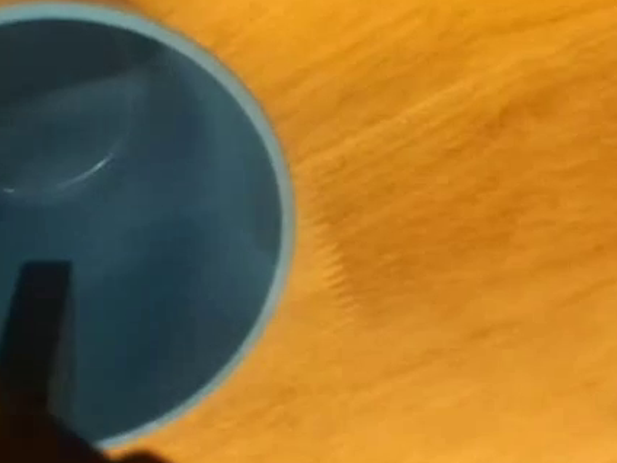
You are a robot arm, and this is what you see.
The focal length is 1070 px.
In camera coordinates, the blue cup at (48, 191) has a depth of 24.2 centimetres.
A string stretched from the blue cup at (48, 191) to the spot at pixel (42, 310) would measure 11.1 centimetres.
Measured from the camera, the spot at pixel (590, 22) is 26.6 centimetres away.
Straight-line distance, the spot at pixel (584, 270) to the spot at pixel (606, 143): 3.6 centimetres.
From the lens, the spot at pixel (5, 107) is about 23.1 centimetres away.
